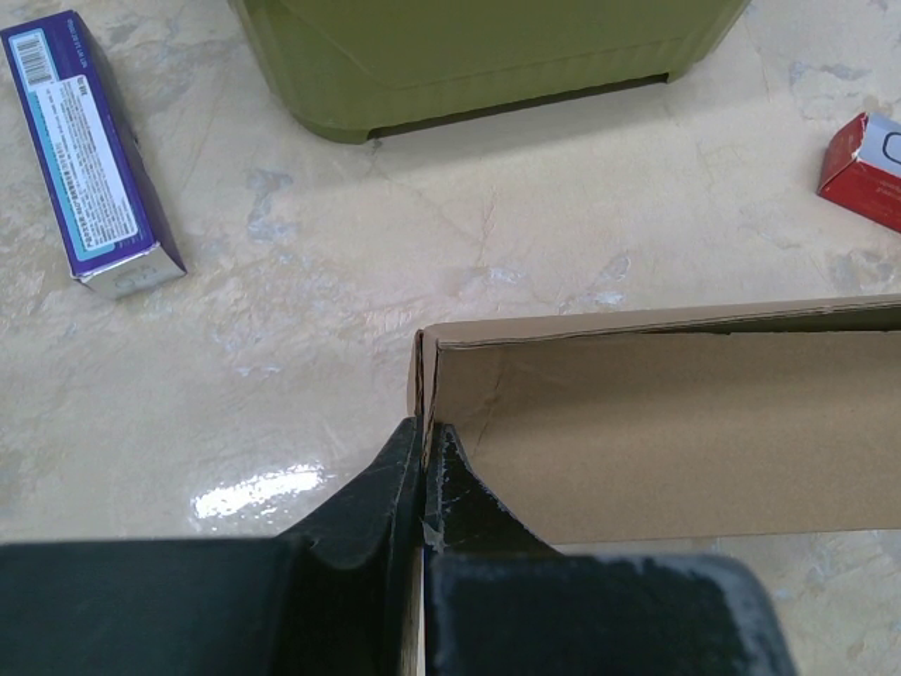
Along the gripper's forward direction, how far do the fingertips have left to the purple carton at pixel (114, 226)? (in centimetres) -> 17.8 cm
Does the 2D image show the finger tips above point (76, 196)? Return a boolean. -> False
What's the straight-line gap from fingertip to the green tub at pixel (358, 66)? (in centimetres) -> 24.2 cm
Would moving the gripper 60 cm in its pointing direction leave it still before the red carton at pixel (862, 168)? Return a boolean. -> False
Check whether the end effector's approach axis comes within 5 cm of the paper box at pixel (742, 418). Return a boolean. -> False
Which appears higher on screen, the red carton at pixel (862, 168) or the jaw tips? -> The red carton at pixel (862, 168)
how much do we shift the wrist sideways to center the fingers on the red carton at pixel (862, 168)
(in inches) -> 11.1 in right
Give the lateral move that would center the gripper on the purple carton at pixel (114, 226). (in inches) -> 7.4 in left
